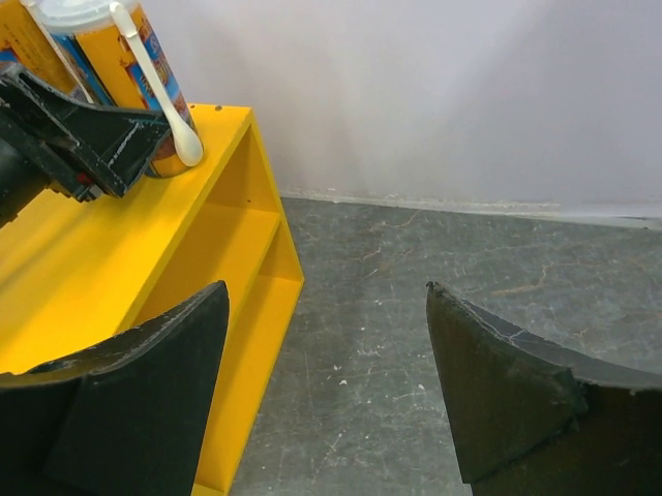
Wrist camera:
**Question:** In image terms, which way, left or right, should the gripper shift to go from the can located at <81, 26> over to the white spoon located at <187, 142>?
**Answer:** Right

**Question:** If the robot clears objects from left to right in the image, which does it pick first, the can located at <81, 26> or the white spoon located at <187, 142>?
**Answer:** The can

